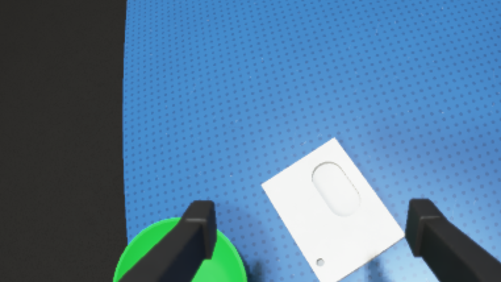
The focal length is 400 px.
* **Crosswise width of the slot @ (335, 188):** 3 cm
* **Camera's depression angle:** 60 deg
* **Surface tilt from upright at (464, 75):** 90 deg
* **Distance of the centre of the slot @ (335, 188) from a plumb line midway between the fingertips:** 7 cm
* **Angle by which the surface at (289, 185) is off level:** 0 deg
